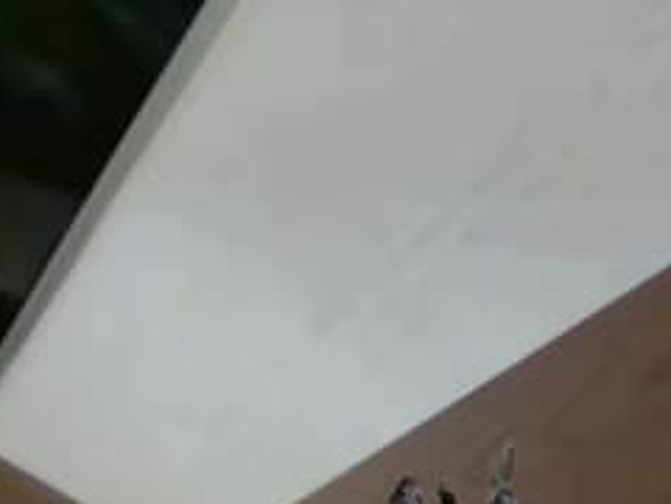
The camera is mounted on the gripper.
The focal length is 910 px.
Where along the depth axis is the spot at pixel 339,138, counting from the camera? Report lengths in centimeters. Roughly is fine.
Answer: 68 cm
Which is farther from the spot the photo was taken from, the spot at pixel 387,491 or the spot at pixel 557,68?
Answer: the spot at pixel 387,491
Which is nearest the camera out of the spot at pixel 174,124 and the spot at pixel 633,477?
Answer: the spot at pixel 633,477
